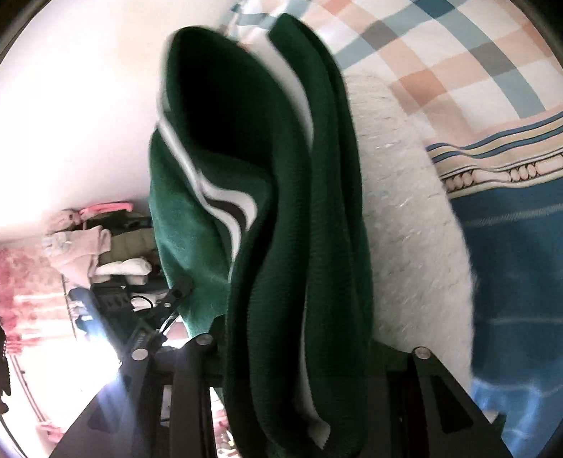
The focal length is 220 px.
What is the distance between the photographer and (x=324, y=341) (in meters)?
0.06

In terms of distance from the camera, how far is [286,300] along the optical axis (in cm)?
6.9

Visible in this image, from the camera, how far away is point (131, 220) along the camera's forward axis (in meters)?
1.33

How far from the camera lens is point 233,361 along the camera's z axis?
2.72 inches

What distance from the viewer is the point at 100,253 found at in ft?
3.76

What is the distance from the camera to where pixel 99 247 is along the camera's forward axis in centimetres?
115.1

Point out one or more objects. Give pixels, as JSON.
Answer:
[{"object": "white fuzzy cushion", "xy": [407, 229]}]

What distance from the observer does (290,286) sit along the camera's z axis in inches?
2.73

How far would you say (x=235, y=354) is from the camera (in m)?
0.07
